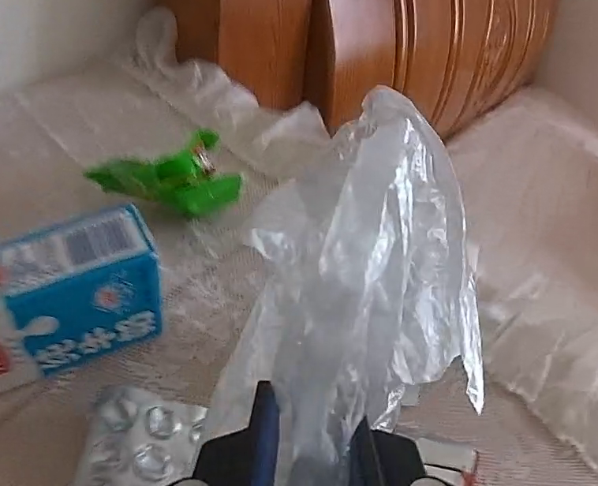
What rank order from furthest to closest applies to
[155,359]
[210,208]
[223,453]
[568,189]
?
[568,189] → [210,208] → [155,359] → [223,453]

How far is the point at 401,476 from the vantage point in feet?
0.26

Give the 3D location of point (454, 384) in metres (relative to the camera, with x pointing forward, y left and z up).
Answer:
(0.289, -0.099, -0.089)

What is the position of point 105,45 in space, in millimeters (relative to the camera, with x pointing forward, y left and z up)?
(453, 202, 211)

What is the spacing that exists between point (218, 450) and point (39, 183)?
0.31m

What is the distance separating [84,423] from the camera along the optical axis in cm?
22.1

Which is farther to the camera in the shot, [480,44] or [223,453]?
[480,44]

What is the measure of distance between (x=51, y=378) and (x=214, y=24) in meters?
0.34

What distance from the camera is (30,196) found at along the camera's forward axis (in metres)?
0.31

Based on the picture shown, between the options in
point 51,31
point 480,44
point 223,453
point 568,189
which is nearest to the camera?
point 223,453

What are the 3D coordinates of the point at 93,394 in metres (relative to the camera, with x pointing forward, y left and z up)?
(0.233, 0.110, -0.078)

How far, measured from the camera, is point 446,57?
2.514 ft

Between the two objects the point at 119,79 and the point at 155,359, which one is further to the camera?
the point at 119,79

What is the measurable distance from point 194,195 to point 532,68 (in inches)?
58.47

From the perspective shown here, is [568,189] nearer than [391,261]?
No

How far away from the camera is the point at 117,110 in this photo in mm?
400

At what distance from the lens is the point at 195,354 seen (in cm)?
26.4

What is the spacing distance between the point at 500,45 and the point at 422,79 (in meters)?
0.41

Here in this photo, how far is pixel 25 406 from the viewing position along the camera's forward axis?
0.713 ft

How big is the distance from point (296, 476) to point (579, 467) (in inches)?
10.68

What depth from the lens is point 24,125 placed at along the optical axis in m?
0.37

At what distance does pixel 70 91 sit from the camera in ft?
1.34

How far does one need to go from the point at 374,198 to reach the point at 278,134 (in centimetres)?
30.7
